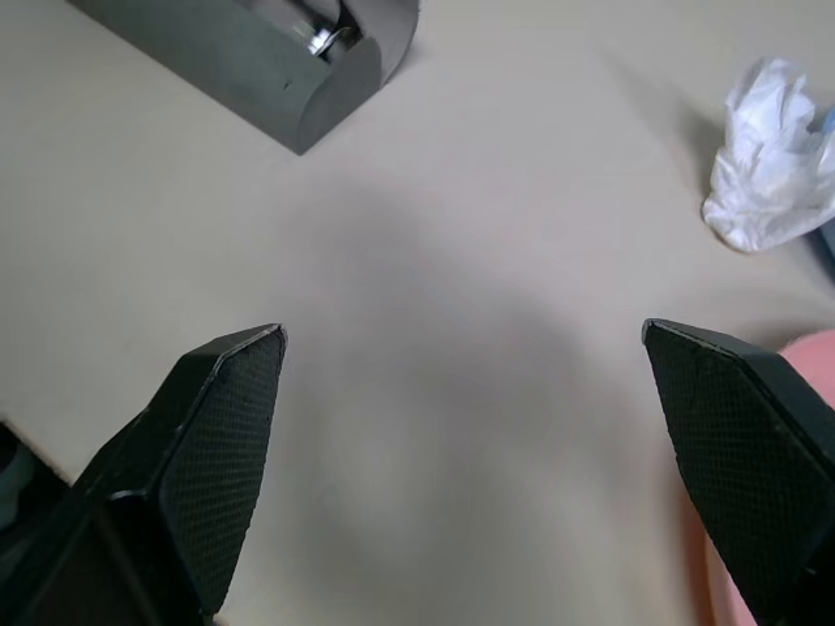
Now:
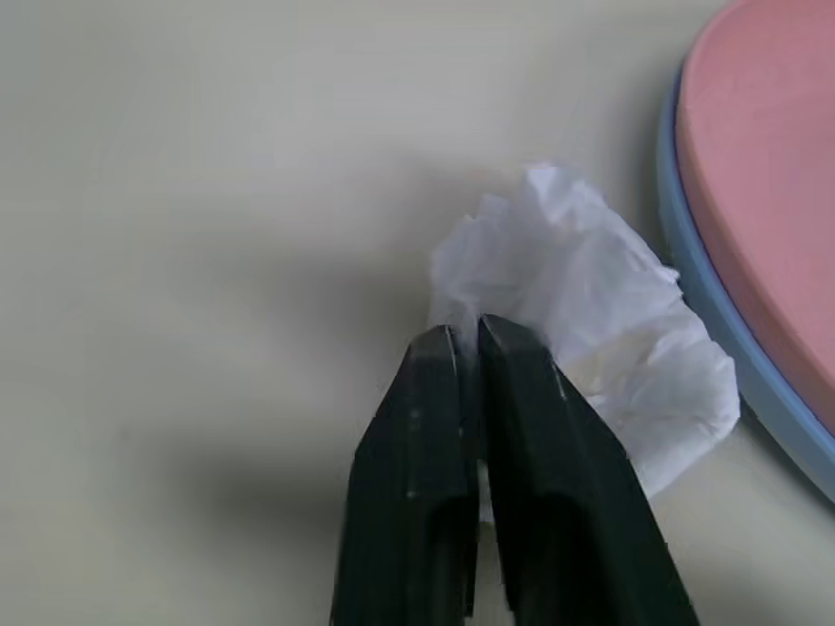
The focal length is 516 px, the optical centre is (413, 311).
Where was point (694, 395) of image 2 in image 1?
[813, 194]
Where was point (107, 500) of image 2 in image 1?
[559, 201]
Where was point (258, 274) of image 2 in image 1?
[600, 136]
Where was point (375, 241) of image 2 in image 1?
[649, 136]
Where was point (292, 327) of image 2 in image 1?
[619, 161]
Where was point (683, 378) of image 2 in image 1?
[809, 188]
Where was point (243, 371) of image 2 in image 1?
[601, 171]
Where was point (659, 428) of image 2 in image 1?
[796, 206]
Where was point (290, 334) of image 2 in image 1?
[618, 163]
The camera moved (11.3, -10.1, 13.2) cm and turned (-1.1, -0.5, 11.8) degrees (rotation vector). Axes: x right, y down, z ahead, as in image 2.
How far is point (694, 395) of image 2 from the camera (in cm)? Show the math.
Same point in image 1: (813, 194)
Lens distortion: small
Corrected for the turn = (813, 194) rotated by (1.1, 0.5, -11.8) degrees = (789, 102)
Shift in y = 102 − 395 = -293 px
Pixels from centre = 102 − 311 = -209 px
Depth = (focal length × move down − pixels from centre × move ahead) ÷ shift = (516 × (-10.1) − (-209) × 13.2) ÷ (-293) = (-5211.6 − (-2758.8)) ÷ (-293) = -2452.8 ÷ (-293) = 8.4 cm
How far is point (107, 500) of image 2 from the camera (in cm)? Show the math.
Same point in image 1: (559, 201)
Lens distortion: small
Corrected for the turn = (559, 201) rotated by (1.1, 0.5, -11.8) degrees = (538, 162)
Shift in x = 538 − 107 = 431 px
Pixels from centre = 538 − 413 = 125 px
Depth = (focal length × move right − pixels from centre × move ahead) ÷ shift = (516 × 11.3 − 125 × 13.2) ÷ 431 = (5830.8 − 1650) ÷ 431 = 4180.8 ÷ 431 = 9.7 cm
